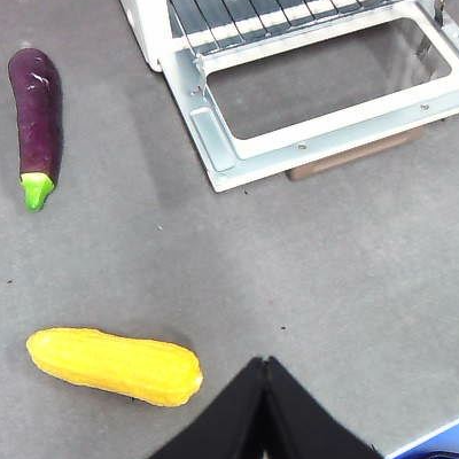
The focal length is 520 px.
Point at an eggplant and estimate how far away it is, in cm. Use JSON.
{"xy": [37, 118], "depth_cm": 47.8}
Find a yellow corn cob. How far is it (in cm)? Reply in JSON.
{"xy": [116, 365], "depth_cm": 37.8}
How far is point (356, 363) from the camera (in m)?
0.426
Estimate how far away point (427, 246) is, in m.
0.469
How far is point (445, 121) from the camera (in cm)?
52.5
